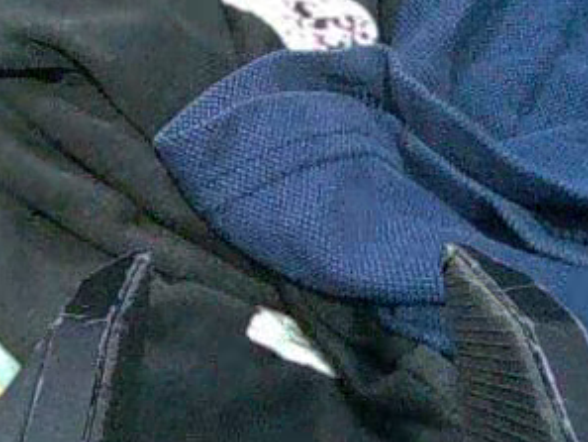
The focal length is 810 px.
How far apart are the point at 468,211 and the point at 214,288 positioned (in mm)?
59

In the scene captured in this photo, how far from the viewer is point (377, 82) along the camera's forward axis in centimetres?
19.6

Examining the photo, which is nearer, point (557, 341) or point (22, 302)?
point (557, 341)

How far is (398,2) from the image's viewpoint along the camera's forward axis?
21.9 centimetres

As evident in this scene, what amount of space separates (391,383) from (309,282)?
0.087ft

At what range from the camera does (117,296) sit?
92mm

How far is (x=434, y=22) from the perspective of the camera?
213 mm

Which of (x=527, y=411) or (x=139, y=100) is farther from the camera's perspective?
(x=139, y=100)

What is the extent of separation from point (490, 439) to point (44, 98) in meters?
0.11

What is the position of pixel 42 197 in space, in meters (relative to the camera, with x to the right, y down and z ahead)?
(-0.053, -0.005, 0.167)

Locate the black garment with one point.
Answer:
(48, 78)

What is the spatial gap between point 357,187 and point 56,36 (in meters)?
0.07

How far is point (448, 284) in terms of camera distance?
111 millimetres

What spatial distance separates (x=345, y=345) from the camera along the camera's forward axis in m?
0.18

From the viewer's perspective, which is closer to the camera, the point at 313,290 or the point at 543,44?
the point at 313,290

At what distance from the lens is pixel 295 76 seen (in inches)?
7.17

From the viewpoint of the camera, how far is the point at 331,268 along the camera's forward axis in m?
0.17

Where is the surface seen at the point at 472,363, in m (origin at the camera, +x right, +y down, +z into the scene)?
(0.021, 0.017, 0.103)
